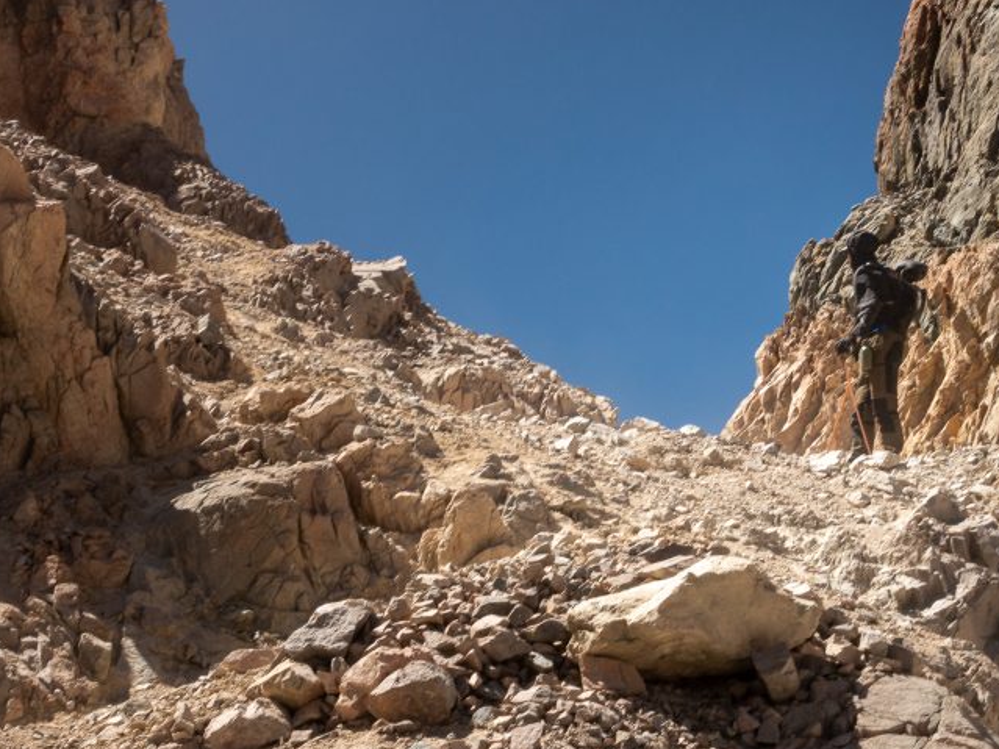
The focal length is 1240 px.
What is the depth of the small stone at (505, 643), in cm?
819.5
